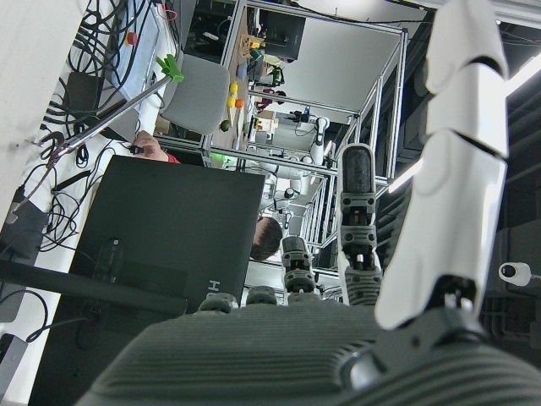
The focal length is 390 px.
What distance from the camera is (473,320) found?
0.077 metres

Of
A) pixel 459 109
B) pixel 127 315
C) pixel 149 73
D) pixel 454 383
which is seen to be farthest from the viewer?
pixel 149 73

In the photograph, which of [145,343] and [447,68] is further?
[447,68]

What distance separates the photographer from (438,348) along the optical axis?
2.90 inches

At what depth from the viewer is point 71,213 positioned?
2.864ft

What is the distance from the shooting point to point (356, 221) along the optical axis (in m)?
0.200

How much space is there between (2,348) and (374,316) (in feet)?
2.715

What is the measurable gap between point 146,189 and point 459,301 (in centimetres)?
72.7

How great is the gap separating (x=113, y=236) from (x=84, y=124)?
260 mm

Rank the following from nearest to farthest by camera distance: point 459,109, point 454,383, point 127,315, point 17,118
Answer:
point 454,383, point 459,109, point 17,118, point 127,315

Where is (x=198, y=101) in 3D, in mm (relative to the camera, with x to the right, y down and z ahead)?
(-341, -482, 1819)

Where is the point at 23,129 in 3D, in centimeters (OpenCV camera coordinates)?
(-34.6, -10.6, 54.3)

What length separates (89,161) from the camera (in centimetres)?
91.8

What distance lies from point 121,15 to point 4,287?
618 millimetres

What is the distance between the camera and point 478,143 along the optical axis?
0.297 ft

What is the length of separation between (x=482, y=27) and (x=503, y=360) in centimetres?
9.2

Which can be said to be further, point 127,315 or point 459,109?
point 127,315

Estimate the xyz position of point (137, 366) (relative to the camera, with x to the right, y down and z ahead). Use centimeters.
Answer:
(-2.8, 3.3, 8.1)

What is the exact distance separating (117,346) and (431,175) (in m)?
0.696

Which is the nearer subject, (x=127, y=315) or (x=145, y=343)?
(x=145, y=343)

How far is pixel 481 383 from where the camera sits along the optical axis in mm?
67

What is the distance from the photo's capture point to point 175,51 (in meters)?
1.444

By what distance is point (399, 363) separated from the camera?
0.080 m
